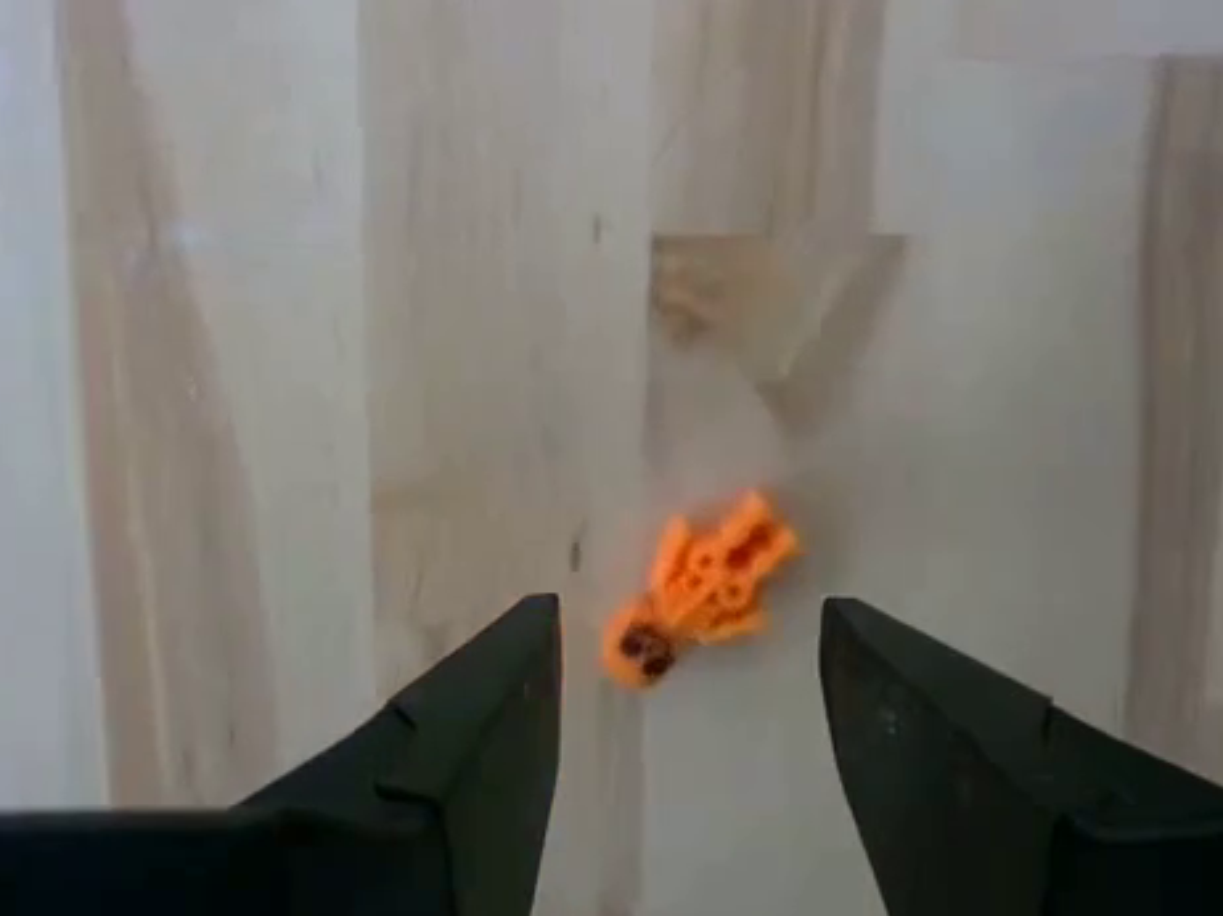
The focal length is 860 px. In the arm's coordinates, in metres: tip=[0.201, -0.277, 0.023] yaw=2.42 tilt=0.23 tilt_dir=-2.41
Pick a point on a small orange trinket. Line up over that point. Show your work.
Small orange trinket: pixel (702, 589)
Going straight down, the gripper lands at: (681, 598)
Error right in the image ≈ 0.004 m
Error up in the image ≈ 0.002 m
Image right, in the arm's axes = (cos(yaw), sin(yaw)) = (cos(2.42), sin(2.42)) = (-0.751, 0.661)
Image up, in the arm's axes = (-sin(yaw), cos(yaw)) = (-0.661, -0.751)
Move = error right × image right + error up × image up = 0.004 × (-0.751, 0.661) + 0.002 × (-0.661, -0.751) = (-0.004, 0.001) m
Goal = tip + move = (0.201, -0.277) + (-0.004, 0.001) = (0.197, -0.276) m
Length of the move = √((-0.004)² + 0.001²) = 0.004 m
Already lined up (within 0.02 m)? 0.004 < 0.02, so yes
